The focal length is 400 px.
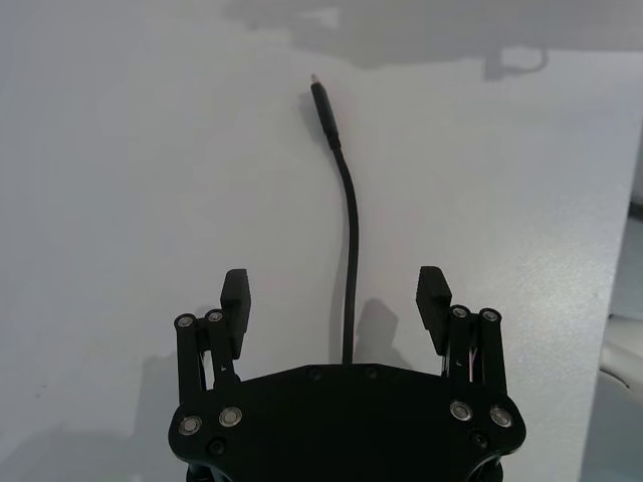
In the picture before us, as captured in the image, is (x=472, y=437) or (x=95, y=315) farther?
(x=95, y=315)

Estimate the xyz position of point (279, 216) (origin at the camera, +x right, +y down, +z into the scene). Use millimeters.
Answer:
(-22, -14, 213)

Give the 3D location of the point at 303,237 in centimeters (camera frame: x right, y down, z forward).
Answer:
(-0.9, -0.3, 20.9)

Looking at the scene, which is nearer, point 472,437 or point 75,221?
point 472,437

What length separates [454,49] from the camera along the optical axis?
0.26 meters

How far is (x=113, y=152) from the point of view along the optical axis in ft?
0.73

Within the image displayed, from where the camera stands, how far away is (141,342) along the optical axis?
0.619ft

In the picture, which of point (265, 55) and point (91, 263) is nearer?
point (91, 263)

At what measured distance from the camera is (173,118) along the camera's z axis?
0.753 ft

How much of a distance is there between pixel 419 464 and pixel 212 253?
0.483 ft

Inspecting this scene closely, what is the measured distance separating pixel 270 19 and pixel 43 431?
26.7 centimetres

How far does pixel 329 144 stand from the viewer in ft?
0.74

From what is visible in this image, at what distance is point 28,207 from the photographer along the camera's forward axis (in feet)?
0.69

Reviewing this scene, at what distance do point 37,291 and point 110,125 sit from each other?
0.10 meters

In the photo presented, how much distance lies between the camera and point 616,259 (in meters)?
0.21

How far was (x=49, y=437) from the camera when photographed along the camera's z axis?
0.17 m

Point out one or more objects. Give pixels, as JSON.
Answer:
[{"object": "data cable", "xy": [351, 231]}]

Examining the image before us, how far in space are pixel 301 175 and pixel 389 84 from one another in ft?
0.28
